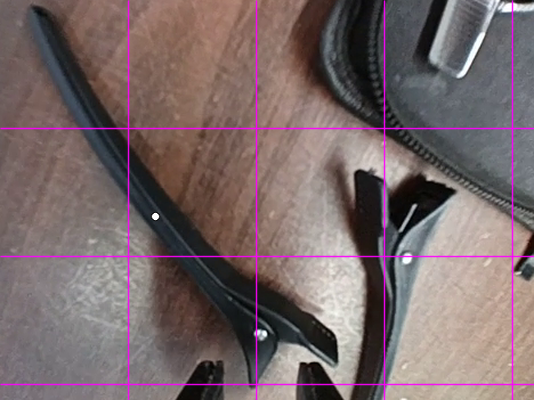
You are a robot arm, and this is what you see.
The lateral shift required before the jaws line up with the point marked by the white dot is 2.5 cm to the left.
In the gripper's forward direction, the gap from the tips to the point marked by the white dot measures 1.3 cm.
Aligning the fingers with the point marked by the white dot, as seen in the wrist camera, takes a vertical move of 4.3 cm up.
